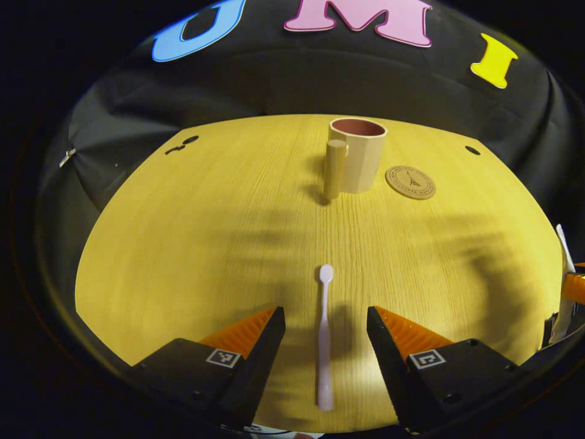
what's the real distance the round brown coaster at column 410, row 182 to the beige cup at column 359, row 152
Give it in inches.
Close to 4.9 inches.

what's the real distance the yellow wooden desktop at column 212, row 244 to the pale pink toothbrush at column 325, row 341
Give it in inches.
Close to 6.8 inches.

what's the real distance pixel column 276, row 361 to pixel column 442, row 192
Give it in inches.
Close to 13.7 inches.

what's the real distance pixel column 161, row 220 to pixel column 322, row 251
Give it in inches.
Close to 10.0 inches.

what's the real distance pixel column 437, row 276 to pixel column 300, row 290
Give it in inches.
Close to 6.0 inches.

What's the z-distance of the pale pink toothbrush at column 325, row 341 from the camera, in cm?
Approximately 13.8 centimeters.

